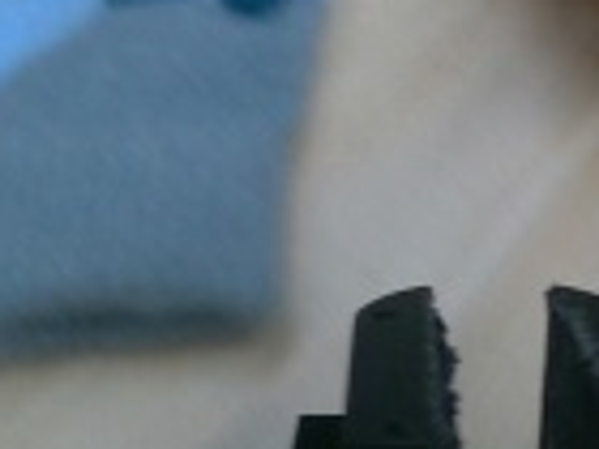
<question>I want to know how far the spot at pixel (596,241) is from the camera.
[a] 7.1cm [b] 15.1cm</question>
<answer>b</answer>
<question>Find out if the spot at pixel (250,262) is farther than 9cm from the camera
[a] No [b] Yes</question>
<answer>b</answer>
<question>Quick one: the spot at pixel (241,241) nearer the lens than the spot at pixel (357,53)?
[a] No [b] Yes</question>
<answer>b</answer>
<question>how far away is the spot at pixel (472,203) from the camera in this shot
[a] 7.7cm [b] 32.1cm [c] 15.7cm [d] 65.5cm</question>
<answer>c</answer>
<question>Guess how far the spot at pixel (558,241) is from the lens.
[a] 4.7cm [b] 8.4cm [c] 15.2cm [d] 27.4cm</question>
<answer>c</answer>
